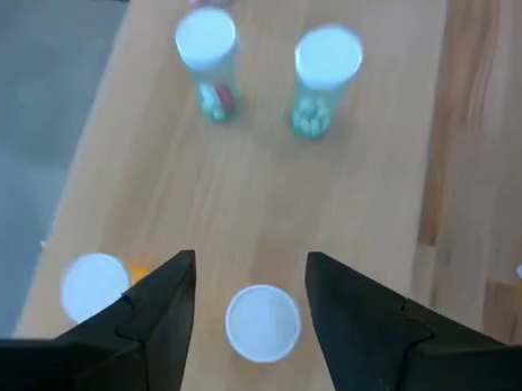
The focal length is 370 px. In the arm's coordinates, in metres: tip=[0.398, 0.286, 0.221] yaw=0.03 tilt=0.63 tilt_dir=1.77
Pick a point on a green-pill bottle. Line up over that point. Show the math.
Green-pill bottle: at (328, 62)
Going straight down, the gripper lands at: (263, 284)
Offset right in the picture: about 0.031 m
Offset up in the picture: about 0.085 m
Picture right, in the arm's axes = (cos(yaw), sin(yaw)) = (cos(0.03), sin(0.03)) = (1.000, 0.030)
Picture up, in the arm's axes = (-sin(yaw), cos(yaw)) = (-0.030, 1.000)
Move = offset right * picture right + offset up * picture up = 0.031 * (1.000, 0.030) + 0.085 * (-0.030, 1.000) = (0.028, 0.086) m
Goal = tip + move = (0.398, 0.286) + (0.028, 0.086) = (0.426, 0.372) m
Length of the move = sqrt(0.028^2 + 0.086^2) = 0.090 m
Lined up before moving (within 0.02 m)? 0.090 >= 0.02, so no
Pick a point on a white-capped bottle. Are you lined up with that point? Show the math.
White-capped bottle: at (263, 322)
Going straight down, the gripper lands at: (263, 284)
Offset right in the picture: about 0.001 m
Offset up in the picture: about -0.016 m
Picture right, in the arm's axes = (cos(yaw), sin(yaw)) = (cos(0.03), sin(0.03)) = (1.000, 0.030)
Picture up, in the arm's axes = (-sin(yaw), cos(yaw)) = (-0.030, 1.000)
Move = offset right * picture right + offset up * picture up = 0.001 * (1.000, 0.030) + (-0.016) * (-0.030, 1.000) = (0.001, -0.016) m
Goal = tip + move = (0.398, 0.286) + (0.001, -0.016) = (0.399, 0.270) m
Length of the move = sqrt(0.001^2 + (-0.016)^2) = 0.016 m
Lined up (within 0.02 m)? 0.016 < 0.02, so yes
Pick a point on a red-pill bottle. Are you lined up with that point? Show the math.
Red-pill bottle: at (204, 51)
Going straight down, the gripper lands at: (263, 284)
Offset right in the picture: about -0.021 m
Offset up in the picture: about 0.094 m
Picture right, in the arm's axes = (cos(yaw), sin(yaw)) = (cos(0.03), sin(0.03)) = (1.000, 0.030)
Picture up, in the arm's axes = (-sin(yaw), cos(yaw)) = (-0.030, 1.000)
Move = offset right * picture right + offset up * picture up = -0.021 * (1.000, 0.030) + 0.094 * (-0.030, 1.000) = (-0.024, 0.093) m
Goal = tip + move = (0.398, 0.286) + (-0.024, 0.093) = (0.374, 0.379) m
Length of the move = sqrt((-0.024)^2 + 0.093^2) = 0.096 m
Lined up (within 0.02 m)? 0.096 >= 0.02, so no
